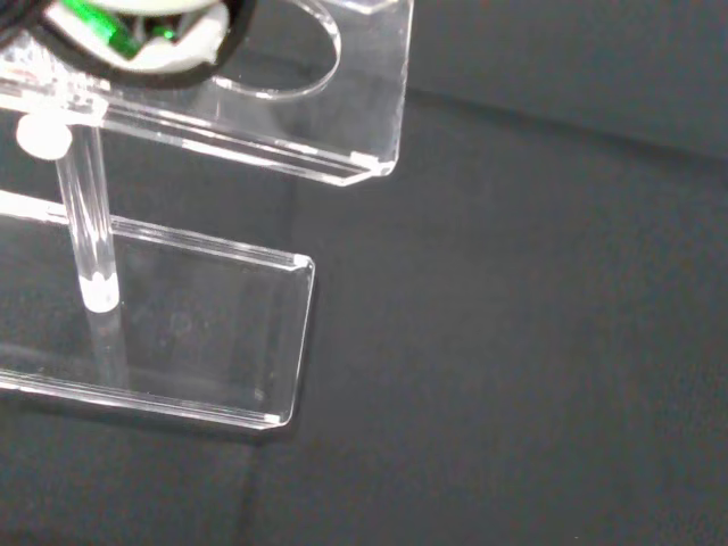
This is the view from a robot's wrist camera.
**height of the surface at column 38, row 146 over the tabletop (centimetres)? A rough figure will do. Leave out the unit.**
15

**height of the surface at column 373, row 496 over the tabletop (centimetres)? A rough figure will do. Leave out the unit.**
0

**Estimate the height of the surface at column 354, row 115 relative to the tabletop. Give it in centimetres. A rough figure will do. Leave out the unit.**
19

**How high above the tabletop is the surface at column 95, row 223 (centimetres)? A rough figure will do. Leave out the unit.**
8

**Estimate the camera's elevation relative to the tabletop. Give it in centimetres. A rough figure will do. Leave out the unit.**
32

